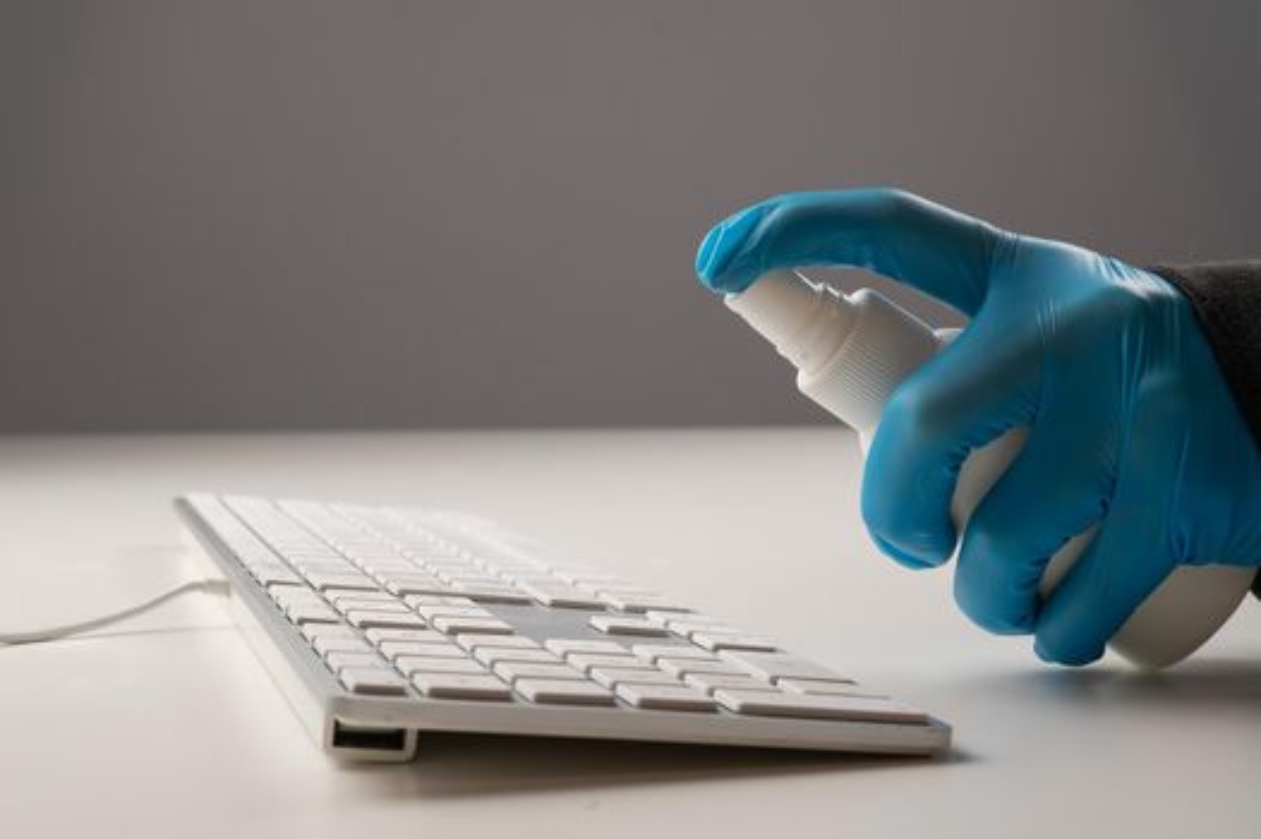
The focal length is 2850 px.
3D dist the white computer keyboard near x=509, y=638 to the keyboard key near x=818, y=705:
6.8 cm
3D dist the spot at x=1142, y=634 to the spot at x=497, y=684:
20.1 cm
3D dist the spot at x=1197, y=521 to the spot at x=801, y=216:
11.5 cm
